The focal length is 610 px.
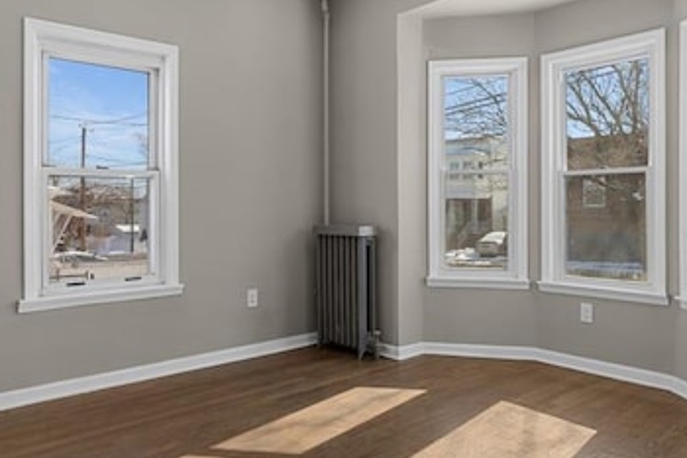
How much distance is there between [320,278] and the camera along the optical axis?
483cm

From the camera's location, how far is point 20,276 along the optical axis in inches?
138

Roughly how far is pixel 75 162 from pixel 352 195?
2.04 meters

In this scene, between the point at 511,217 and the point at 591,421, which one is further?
the point at 511,217

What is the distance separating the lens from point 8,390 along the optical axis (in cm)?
348

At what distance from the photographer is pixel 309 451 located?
284 centimetres

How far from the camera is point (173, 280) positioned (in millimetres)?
4166

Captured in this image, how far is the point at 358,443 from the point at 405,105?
2523mm

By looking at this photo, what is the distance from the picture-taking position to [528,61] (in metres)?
4.40

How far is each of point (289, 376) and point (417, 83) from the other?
7.63ft

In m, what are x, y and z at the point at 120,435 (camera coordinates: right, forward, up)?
(-1.10, 3.06, -1.01)

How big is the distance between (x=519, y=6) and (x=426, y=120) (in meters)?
1.04

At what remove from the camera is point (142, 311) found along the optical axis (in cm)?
402

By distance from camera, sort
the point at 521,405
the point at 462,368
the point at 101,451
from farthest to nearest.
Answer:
the point at 462,368 → the point at 521,405 → the point at 101,451

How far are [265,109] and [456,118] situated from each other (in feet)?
4.83

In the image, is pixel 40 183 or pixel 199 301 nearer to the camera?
pixel 40 183

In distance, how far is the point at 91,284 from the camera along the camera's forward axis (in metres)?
3.89

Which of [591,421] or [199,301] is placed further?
[199,301]

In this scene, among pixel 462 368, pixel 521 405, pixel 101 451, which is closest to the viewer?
pixel 101 451

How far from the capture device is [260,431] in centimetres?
309

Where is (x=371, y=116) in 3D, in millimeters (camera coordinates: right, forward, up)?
(221, 4638, 870)

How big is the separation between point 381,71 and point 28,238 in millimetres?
2657

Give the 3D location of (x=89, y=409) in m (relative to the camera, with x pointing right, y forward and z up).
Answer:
(-1.42, 3.45, -1.00)
